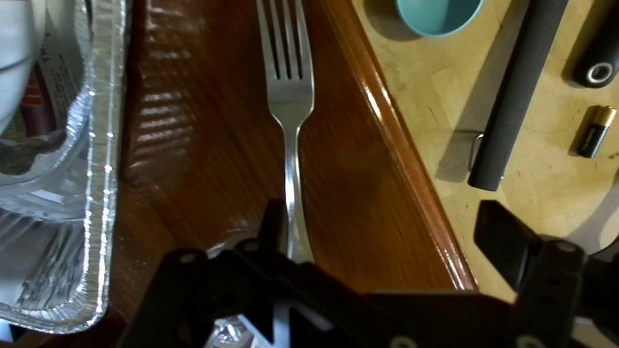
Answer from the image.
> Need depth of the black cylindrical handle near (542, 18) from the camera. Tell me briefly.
Close to 0.292 m.
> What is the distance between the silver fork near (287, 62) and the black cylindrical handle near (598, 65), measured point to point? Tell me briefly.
I get 0.280 m.
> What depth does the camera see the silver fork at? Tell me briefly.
The silver fork sits about 0.197 m away.
